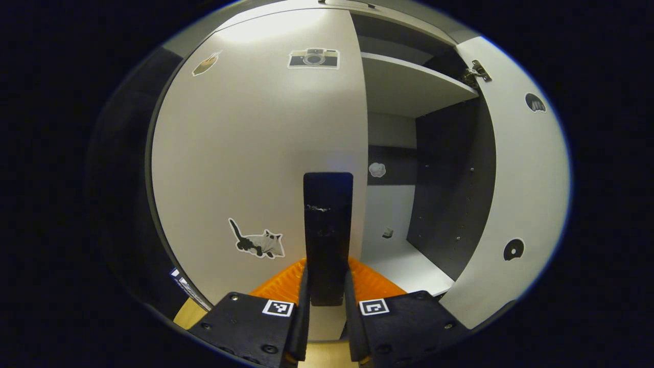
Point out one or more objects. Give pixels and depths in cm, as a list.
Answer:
- cat sticker (258,243): 14.0 cm
- white shelf (409,85): 21.6 cm

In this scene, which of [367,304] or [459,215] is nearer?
[367,304]

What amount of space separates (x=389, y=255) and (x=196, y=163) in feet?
1.613

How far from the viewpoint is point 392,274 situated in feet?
1.051

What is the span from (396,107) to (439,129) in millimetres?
126

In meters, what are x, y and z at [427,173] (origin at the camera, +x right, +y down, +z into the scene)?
(0.280, -0.040, 0.387)

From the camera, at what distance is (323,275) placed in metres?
0.109

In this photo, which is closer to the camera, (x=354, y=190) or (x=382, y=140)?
(x=354, y=190)

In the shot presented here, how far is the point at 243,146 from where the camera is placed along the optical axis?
12.6 centimetres

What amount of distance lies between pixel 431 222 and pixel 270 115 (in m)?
0.448

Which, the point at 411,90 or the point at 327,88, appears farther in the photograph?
the point at 411,90

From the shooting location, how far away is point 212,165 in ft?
0.414

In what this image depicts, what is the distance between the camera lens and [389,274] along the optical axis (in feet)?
1.052

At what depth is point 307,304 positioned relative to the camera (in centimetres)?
7.1

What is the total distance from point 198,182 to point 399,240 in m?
0.567

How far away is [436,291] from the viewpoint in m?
0.219

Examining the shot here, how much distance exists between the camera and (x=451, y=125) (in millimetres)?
263

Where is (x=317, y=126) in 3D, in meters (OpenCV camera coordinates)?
(-0.008, -0.056, 0.127)
